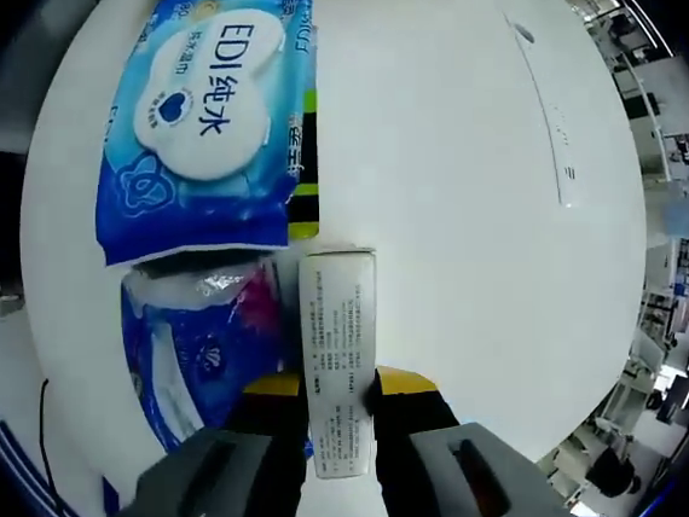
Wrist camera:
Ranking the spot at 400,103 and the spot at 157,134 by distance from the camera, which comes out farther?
spot at 400,103
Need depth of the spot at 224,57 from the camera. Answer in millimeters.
87
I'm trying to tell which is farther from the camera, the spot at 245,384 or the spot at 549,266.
spot at 549,266
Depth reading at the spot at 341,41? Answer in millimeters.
136
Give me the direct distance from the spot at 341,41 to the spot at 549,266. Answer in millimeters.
263
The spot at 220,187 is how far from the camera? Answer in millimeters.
98
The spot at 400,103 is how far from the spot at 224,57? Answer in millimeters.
116
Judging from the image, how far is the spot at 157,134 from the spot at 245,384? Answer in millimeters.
121
